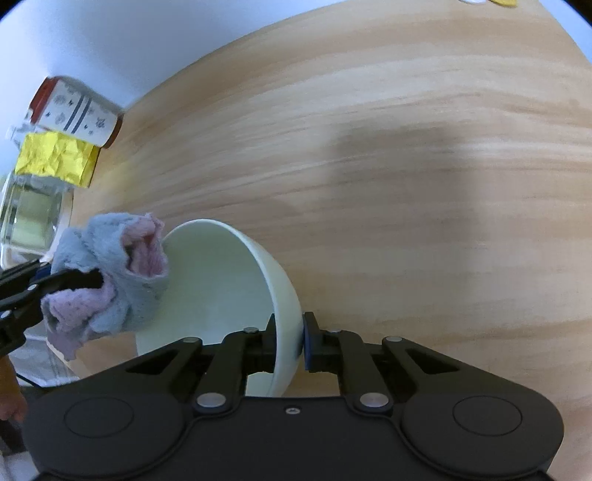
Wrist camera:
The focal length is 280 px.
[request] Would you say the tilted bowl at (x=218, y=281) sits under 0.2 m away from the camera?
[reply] Yes
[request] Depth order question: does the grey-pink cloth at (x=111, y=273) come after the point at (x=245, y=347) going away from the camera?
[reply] Yes
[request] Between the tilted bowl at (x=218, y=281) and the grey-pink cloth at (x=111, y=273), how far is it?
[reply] Roughly 6.6 cm
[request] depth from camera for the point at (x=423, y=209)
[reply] Roughly 15.3 cm
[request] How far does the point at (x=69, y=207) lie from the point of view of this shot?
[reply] Roughly 42.9 cm
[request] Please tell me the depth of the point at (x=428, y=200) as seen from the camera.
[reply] Roughly 15.2 cm
